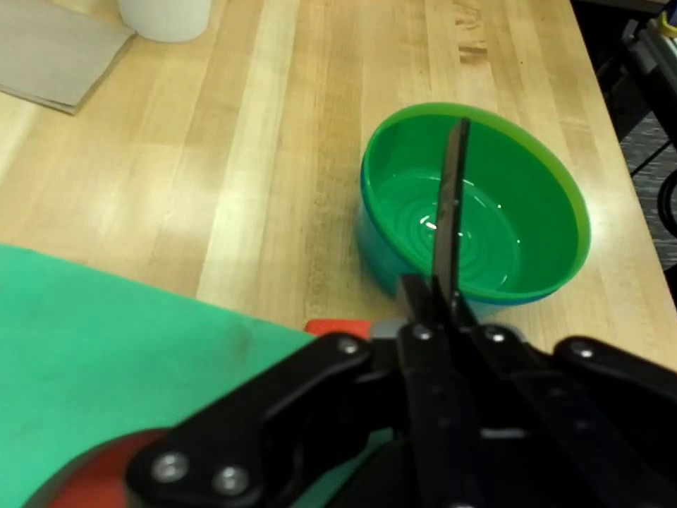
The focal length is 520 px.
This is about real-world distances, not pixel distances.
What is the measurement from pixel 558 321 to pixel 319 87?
0.222 m

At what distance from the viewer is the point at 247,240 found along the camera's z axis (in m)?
0.287

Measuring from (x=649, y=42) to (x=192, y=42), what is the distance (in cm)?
65.3

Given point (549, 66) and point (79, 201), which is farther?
point (549, 66)

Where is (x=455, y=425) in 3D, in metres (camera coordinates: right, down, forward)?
(0.020, 0.029, 0.087)

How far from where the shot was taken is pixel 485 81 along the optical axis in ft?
1.356

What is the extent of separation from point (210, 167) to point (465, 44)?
0.255 meters

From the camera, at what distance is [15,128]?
11.42 inches

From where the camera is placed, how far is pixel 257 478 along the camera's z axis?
0.084 meters

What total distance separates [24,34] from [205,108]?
4.73 inches

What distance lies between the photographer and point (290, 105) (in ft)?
1.150

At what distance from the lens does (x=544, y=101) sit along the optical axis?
1.364 feet

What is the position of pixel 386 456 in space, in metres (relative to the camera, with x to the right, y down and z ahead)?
(0.008, 0.035, 0.089)

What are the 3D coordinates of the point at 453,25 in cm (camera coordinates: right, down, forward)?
(9.9, -19.8, 44.7)

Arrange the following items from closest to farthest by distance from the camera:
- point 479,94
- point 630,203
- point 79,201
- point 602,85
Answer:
point 79,201, point 630,203, point 479,94, point 602,85

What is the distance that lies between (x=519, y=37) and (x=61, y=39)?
365mm

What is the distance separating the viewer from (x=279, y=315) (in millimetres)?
268

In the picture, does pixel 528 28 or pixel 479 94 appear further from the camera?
pixel 528 28

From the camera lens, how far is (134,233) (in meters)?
0.273

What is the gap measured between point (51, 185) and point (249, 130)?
0.118m

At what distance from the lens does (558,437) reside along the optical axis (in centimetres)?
8.5

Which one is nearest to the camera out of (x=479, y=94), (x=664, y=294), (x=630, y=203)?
(x=664, y=294)

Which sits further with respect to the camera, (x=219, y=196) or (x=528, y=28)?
(x=528, y=28)
